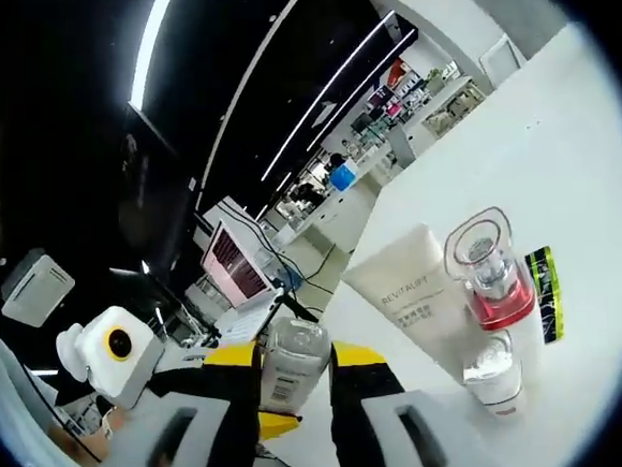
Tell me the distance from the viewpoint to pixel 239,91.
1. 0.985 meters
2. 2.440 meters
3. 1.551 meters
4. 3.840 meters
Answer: 2
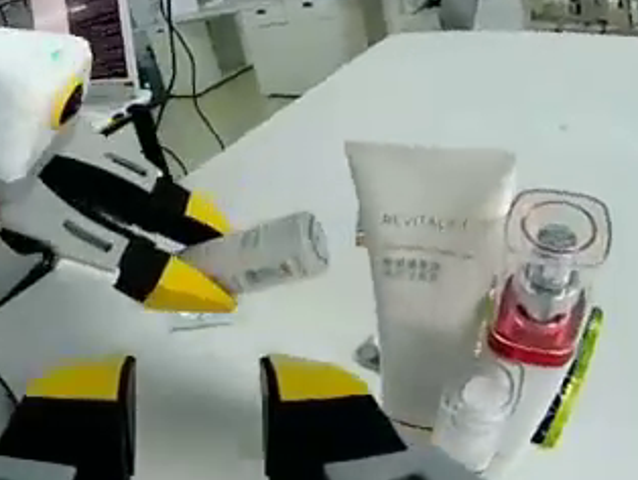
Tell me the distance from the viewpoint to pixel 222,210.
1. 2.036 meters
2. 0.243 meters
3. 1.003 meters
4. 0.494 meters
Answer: 4
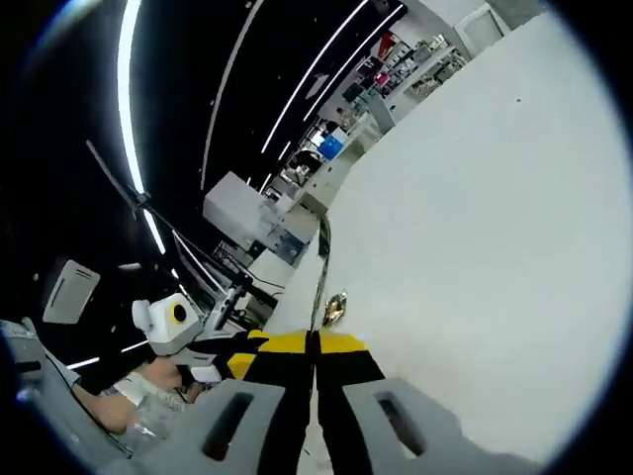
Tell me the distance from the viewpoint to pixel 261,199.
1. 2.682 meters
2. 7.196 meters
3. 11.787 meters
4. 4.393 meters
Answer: 4
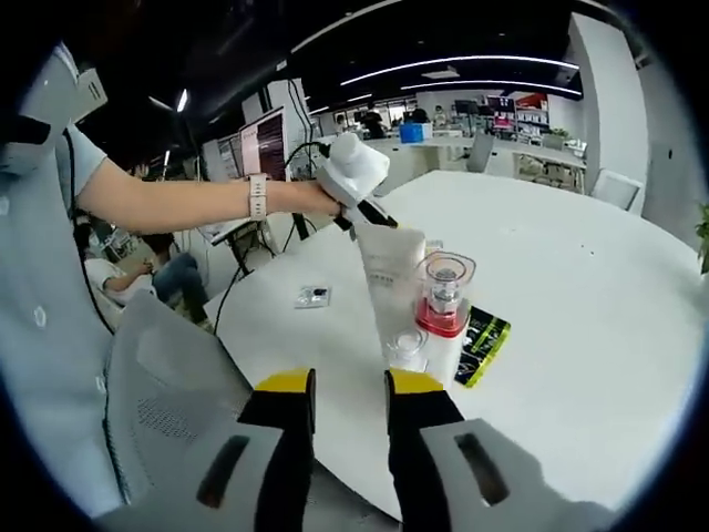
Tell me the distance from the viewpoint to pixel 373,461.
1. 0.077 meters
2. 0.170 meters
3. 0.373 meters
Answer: 2
